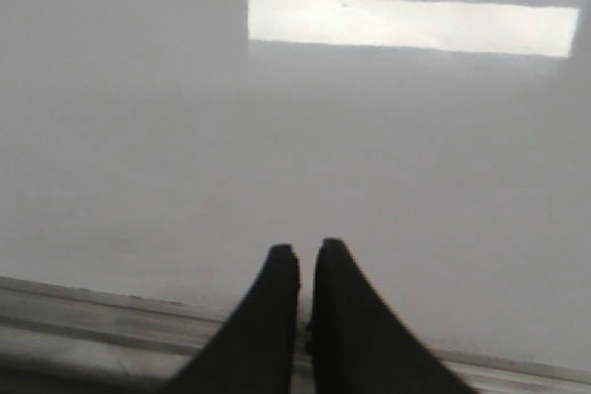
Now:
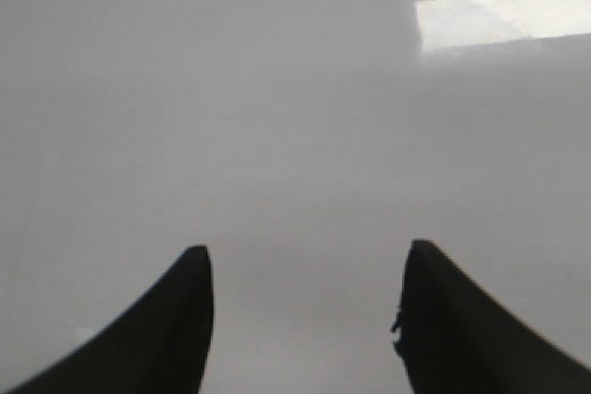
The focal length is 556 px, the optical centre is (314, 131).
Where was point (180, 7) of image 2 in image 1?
out of view
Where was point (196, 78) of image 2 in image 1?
out of view
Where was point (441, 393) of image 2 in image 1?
on the gripper
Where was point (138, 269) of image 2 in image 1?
out of view
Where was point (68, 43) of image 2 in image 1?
out of view
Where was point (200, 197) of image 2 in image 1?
out of view
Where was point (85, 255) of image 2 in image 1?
out of view
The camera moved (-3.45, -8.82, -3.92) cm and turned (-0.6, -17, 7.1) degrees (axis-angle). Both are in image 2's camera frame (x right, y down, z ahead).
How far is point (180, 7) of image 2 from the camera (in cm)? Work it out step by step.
Match in image 1: out of view, so can't triangulate
Depth ≈ 28.0 cm
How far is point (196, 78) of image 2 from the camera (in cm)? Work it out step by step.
Match in image 1: out of view, so can't triangulate
Depth ≈ 26.8 cm
